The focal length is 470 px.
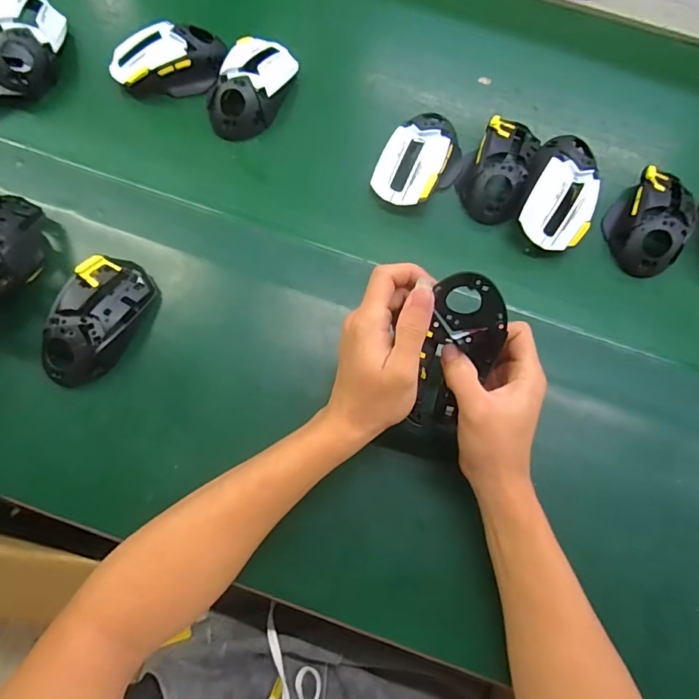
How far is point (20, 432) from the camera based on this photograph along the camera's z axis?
0.41 metres

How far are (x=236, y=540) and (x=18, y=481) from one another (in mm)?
221

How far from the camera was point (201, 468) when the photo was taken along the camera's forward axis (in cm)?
40.6

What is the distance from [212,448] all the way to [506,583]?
0.843 feet

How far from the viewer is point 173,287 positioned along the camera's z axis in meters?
0.44

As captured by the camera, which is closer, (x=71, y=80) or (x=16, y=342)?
(x=16, y=342)

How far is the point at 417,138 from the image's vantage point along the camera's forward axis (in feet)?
1.50

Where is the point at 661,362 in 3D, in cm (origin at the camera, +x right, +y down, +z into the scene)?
(29.2, 1.2, 44.3)

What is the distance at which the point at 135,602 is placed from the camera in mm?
311

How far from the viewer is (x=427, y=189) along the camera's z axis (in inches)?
17.95

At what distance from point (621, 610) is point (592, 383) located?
0.624ft

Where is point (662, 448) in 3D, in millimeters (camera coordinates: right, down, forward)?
(278, 88, 421)

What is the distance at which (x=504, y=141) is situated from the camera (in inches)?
18.42

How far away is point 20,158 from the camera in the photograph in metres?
0.46

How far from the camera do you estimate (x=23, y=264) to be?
412 millimetres

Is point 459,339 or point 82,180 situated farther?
point 82,180

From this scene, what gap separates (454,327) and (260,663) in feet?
1.25

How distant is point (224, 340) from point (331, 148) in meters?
0.23

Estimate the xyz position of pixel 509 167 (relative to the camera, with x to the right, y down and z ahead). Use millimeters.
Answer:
(154, -175, 456)

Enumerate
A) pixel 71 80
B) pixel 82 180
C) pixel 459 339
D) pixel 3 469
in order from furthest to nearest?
pixel 71 80, pixel 82 180, pixel 3 469, pixel 459 339

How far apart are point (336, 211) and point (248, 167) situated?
4.00 inches

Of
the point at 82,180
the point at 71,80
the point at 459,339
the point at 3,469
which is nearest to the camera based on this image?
the point at 459,339

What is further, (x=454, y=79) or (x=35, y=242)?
(x=454, y=79)
